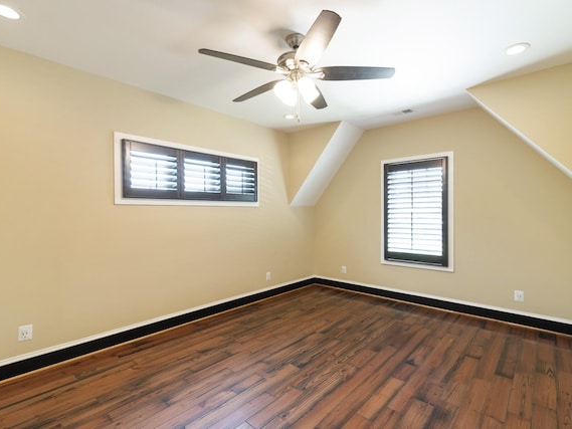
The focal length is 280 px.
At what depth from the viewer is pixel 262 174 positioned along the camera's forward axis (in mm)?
4420

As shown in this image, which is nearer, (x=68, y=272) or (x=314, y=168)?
(x=68, y=272)

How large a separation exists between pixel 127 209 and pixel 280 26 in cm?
231

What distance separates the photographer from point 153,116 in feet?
10.6

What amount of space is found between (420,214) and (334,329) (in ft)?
6.74

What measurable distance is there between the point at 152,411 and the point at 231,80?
9.43ft

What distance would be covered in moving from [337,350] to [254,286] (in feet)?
6.10

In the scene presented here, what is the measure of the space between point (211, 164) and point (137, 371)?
2.41 meters

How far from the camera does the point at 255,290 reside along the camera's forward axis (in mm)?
4323

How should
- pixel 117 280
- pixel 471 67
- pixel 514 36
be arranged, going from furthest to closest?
pixel 117 280 → pixel 471 67 → pixel 514 36

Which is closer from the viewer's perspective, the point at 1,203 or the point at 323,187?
the point at 1,203

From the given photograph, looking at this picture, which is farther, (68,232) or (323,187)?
(323,187)

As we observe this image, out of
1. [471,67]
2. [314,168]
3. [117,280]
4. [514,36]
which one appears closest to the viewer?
[514,36]

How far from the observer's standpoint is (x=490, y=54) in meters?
2.29

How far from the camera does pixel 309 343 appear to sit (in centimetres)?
292

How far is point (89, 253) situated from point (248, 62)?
7.56 feet

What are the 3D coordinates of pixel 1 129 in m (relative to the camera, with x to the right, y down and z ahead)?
(-2.28, -0.69, 2.38)

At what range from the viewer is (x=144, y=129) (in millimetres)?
3157

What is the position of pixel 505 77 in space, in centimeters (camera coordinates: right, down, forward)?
(215, -134, 266)

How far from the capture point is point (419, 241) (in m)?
4.00

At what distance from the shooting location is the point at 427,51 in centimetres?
229

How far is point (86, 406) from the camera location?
6.71ft

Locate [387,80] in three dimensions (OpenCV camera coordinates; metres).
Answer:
(1.03, -1.35, 2.80)
